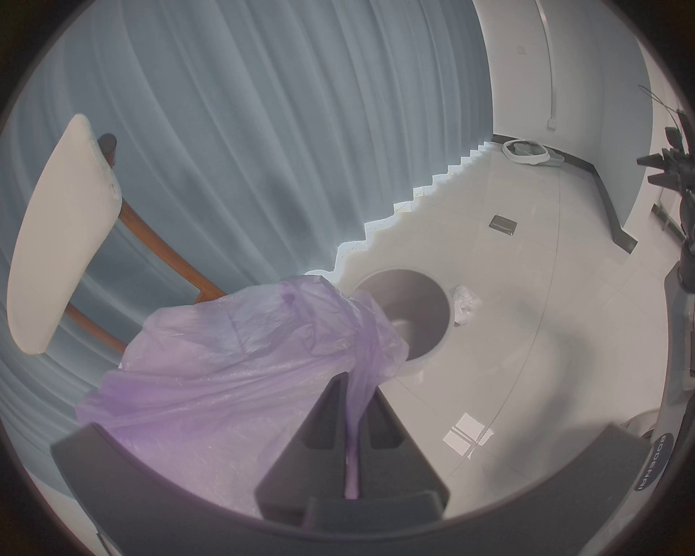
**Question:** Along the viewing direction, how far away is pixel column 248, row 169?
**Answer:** about 46.5 centimetres

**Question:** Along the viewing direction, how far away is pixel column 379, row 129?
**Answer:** about 59.9 centimetres

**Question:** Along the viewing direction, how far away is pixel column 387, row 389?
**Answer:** about 47.7 centimetres

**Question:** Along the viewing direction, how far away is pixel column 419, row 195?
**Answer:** about 100.9 centimetres

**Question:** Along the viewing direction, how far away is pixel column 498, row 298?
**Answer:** about 51.7 centimetres

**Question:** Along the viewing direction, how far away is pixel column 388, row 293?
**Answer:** about 48.2 centimetres

